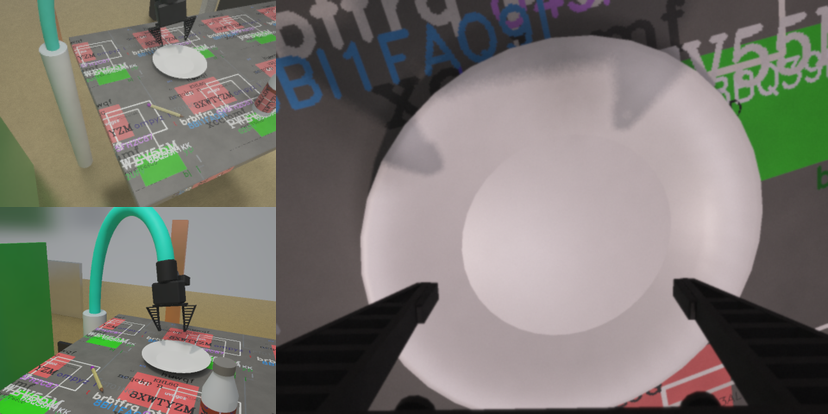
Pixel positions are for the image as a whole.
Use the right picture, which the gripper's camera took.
Q1. What is the Euclidean distance between the point at (608,192) and the plate near (562,222)?
A: 25 mm B: 9 mm C: 15 mm D: 42 mm
A1. A: 25 mm

Q2. What is the Euclidean distance between the point at (514,219) and the point at (567,179)?
A: 13 mm B: 29 mm
A2. B: 29 mm

Q3. What is the Euclidean distance between the point at (610,382) and the point at (492,108)?
A: 89 mm B: 146 mm
A3. B: 146 mm

Q4. What is the Euclidean distance between the point at (434,29) and the point at (480,127)?
A: 40 mm B: 76 mm
A4. A: 40 mm

Q5. Let me know the depth of the point at (610,382).
A: 139 mm B: 216 mm
A5. B: 216 mm

Q6. Depth reading at the plate near (562,222)?
A: 118 mm B: 194 mm C: 72 mm D: 44 mm
A6. B: 194 mm

